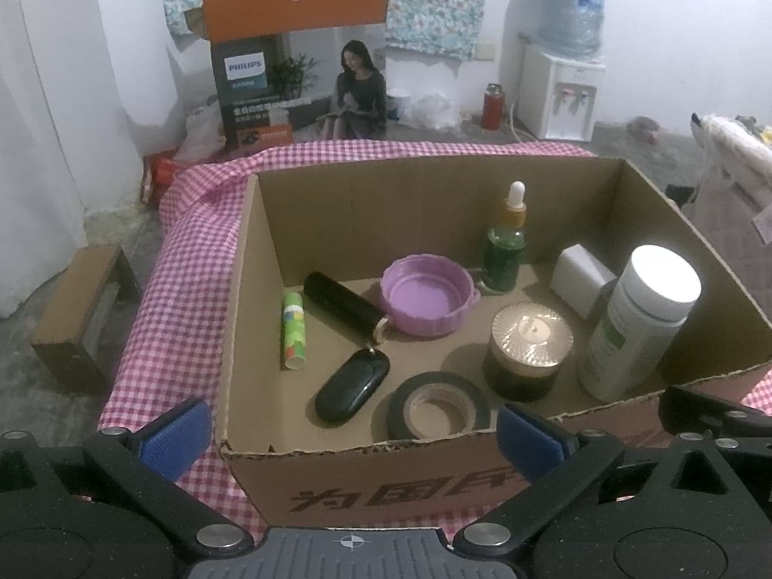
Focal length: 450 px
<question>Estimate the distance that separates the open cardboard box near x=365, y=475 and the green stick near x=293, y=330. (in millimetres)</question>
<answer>Around 165 mm.</answer>
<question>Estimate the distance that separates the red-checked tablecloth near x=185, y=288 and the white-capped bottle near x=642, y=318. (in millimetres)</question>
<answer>Around 347 mm.</answer>
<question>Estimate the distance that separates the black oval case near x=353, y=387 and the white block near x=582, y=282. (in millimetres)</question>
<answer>Around 194 mm.</answer>
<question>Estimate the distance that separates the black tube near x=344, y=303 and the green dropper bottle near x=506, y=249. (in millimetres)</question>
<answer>Around 130 mm.</answer>
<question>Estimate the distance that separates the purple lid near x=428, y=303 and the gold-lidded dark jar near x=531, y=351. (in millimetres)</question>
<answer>Around 101 mm.</answer>
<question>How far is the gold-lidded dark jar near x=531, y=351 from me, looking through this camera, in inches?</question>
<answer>Approximately 10.4 in.</answer>
